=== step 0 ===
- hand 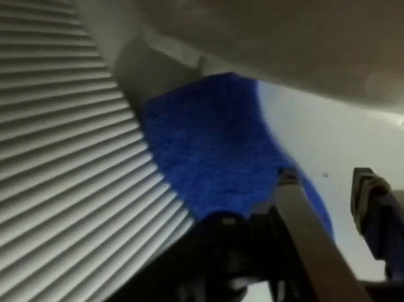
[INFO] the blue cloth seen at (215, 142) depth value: 205 mm
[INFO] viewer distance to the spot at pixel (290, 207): 124 mm
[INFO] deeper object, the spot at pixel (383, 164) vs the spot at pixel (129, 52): the spot at pixel (129, 52)
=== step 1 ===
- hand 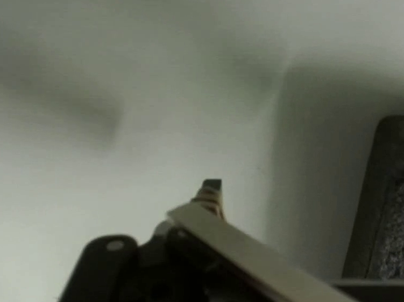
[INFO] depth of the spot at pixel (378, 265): 178 mm
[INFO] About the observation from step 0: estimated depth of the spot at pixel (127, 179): 196 mm
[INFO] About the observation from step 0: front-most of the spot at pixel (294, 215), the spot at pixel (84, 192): the spot at pixel (294, 215)
